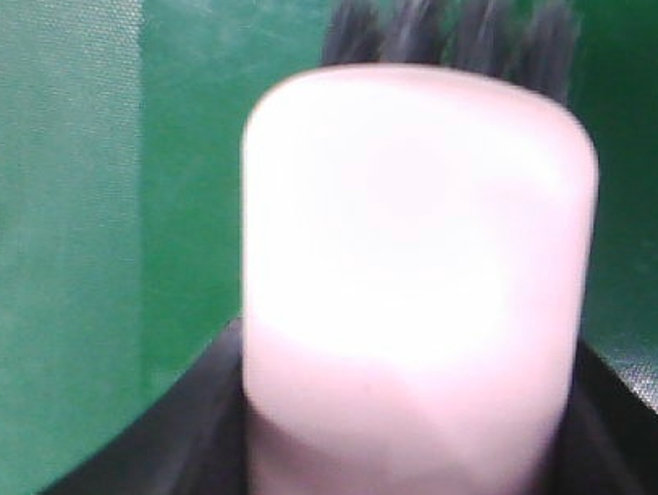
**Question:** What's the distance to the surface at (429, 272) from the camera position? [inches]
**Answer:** The surface at (429, 272) sits about 3.5 in away.

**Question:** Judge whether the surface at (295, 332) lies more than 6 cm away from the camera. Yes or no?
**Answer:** yes

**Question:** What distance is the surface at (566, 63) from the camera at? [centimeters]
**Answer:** It's roughly 17.3 cm from the lens.

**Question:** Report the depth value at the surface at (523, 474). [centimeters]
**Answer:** 9.8 cm or so.

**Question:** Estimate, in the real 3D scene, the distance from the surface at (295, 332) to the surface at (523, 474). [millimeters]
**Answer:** It's about 33 mm.

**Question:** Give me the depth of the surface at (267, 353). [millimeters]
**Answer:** I'd say 99 mm.

